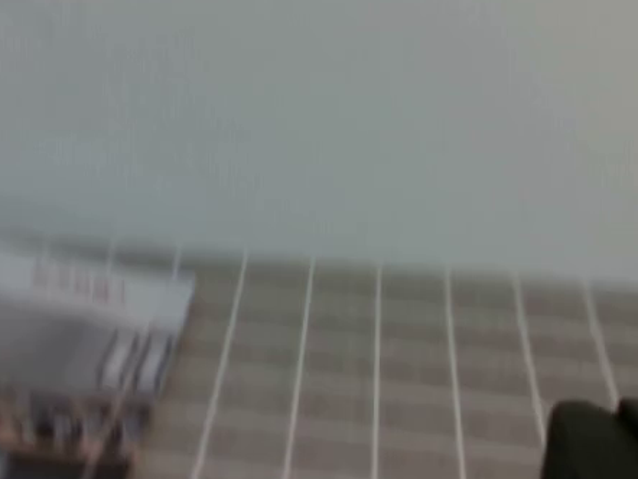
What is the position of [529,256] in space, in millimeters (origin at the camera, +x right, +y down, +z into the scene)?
(151, 12, 644)

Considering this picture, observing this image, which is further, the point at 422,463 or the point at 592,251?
the point at 592,251

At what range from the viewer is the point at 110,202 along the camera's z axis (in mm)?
622

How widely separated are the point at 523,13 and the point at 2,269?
1.187ft

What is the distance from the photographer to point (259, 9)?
0.529 meters

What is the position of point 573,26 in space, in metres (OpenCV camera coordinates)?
(0.151, -0.127, 0.534)

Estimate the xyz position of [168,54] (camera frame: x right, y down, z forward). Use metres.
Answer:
(-0.095, -0.117, 0.546)

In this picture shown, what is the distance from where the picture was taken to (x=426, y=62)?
549 mm

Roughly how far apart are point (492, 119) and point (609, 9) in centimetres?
9.4

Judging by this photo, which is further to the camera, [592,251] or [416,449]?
[592,251]

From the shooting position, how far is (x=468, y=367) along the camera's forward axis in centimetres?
57.1

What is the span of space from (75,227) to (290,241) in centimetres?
15.9

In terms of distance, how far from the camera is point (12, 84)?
1.835ft

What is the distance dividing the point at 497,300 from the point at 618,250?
0.307 ft

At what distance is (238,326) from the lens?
57.6 cm

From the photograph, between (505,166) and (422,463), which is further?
(505,166)

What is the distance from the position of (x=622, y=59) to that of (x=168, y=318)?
12.79 inches

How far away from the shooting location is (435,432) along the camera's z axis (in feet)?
1.722

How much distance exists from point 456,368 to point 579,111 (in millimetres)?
181

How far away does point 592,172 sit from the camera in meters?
0.597

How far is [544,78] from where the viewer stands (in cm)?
55.5
